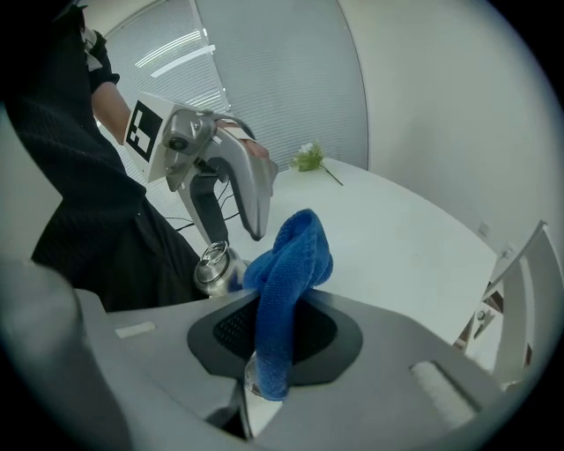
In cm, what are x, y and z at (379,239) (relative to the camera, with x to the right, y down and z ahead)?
(19.6, 3.0, 23.0)

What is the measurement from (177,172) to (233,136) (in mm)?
85

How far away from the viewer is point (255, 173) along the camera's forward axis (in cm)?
10.6

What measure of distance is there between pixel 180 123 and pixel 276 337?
0.629 ft

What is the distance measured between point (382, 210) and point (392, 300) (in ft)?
0.72

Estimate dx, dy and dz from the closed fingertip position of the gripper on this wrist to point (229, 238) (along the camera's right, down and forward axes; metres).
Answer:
(-0.134, -0.014, 0.244)

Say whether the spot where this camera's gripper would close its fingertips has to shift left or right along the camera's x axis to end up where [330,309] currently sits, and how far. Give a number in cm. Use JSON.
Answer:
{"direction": "right", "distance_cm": 3.5}

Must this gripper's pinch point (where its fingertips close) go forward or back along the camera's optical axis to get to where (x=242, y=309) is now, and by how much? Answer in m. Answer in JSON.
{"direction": "back", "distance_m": 0.036}

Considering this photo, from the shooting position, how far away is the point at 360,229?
262 mm

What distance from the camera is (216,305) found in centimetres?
6.9

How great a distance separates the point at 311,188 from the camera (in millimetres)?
445

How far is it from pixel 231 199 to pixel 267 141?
532mm

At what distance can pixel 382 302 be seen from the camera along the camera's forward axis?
0.15 meters

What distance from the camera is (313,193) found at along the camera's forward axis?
0.42 meters

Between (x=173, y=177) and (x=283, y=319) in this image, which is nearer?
(x=283, y=319)

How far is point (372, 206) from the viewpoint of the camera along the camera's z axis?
0.997 feet

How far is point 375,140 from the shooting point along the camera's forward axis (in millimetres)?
865

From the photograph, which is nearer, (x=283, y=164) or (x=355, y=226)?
(x=355, y=226)

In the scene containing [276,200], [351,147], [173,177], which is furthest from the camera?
[351,147]

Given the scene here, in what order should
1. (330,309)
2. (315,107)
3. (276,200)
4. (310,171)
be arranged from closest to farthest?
(330,309) < (276,200) < (310,171) < (315,107)

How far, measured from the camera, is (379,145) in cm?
86.4

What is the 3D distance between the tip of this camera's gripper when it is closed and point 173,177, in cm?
16.7

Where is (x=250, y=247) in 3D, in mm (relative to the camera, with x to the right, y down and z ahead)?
(-71, 54, 305)

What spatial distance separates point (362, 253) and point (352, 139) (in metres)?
1.08

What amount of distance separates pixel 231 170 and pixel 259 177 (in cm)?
2.7

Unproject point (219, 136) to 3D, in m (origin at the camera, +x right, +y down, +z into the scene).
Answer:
(-0.056, -0.080, 0.103)

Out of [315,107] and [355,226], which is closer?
[355,226]
